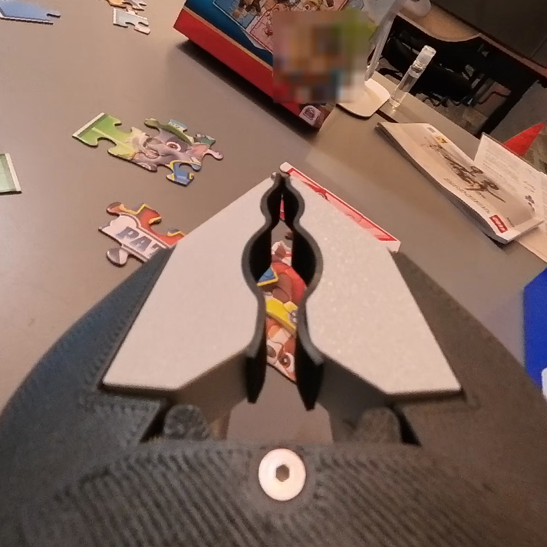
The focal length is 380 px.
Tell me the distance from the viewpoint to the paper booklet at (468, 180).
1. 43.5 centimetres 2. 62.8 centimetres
1
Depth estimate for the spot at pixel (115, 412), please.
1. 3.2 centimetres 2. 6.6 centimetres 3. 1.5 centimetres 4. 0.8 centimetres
2
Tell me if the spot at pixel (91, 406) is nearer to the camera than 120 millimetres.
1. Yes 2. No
1
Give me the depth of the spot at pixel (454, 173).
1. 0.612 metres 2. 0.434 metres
2
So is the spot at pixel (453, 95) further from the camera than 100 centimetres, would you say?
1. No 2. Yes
2
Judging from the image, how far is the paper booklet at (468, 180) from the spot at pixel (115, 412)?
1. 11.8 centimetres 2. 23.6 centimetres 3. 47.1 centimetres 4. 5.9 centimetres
3
